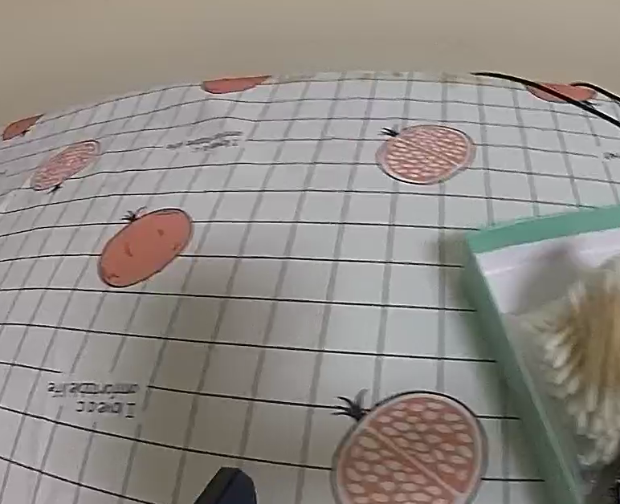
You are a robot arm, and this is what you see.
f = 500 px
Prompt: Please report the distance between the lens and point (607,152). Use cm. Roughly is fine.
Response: 31 centimetres

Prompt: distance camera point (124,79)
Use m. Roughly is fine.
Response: 0.52 metres

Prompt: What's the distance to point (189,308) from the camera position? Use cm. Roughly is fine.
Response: 28 centimetres

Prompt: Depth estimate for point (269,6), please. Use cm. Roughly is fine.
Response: 44 centimetres

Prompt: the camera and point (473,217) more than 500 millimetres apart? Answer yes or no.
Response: no

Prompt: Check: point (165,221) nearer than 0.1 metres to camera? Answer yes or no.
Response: no

